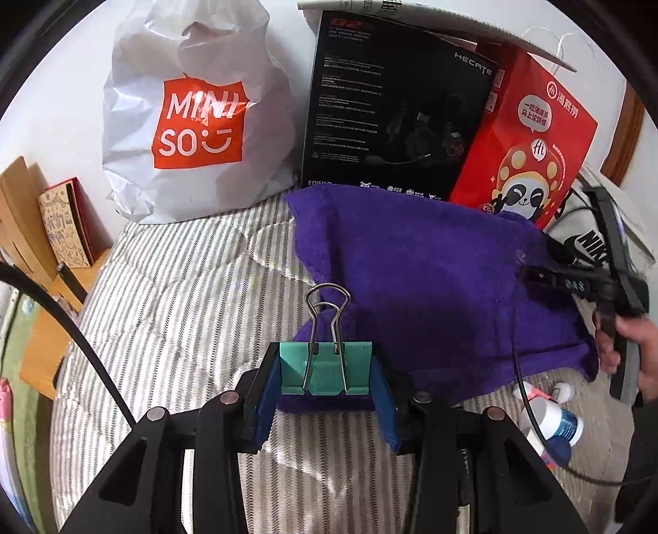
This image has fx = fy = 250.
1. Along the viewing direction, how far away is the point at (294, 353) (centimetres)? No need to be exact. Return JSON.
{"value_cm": 11}
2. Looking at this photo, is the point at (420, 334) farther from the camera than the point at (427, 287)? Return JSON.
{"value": false}
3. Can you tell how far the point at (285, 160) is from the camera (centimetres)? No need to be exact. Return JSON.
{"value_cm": 27}
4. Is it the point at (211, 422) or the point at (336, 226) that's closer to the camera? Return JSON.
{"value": "point at (211, 422)"}
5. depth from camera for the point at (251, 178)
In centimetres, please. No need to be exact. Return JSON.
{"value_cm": 24}
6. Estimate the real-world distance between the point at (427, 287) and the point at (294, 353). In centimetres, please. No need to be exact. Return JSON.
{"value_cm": 16}
